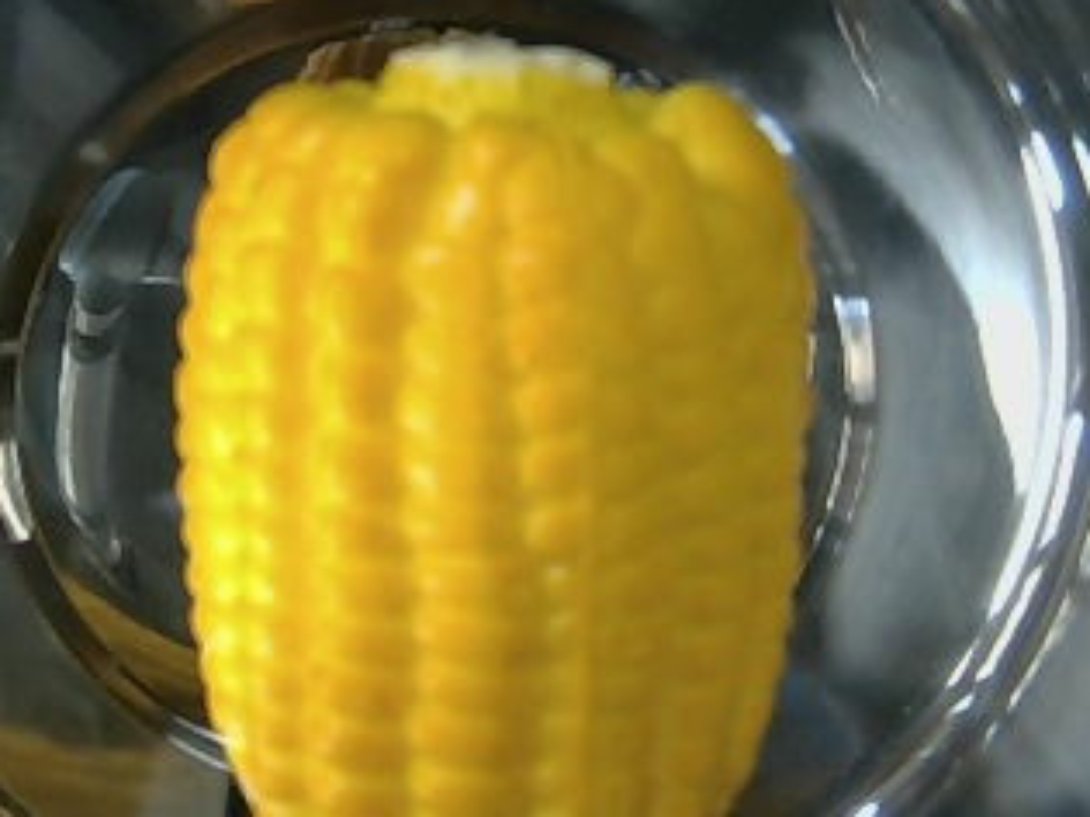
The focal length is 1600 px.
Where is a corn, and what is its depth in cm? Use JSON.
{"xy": [493, 403], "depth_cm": 11.4}
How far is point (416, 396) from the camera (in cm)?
11.5
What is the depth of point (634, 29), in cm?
21.8
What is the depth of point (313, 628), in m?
0.120
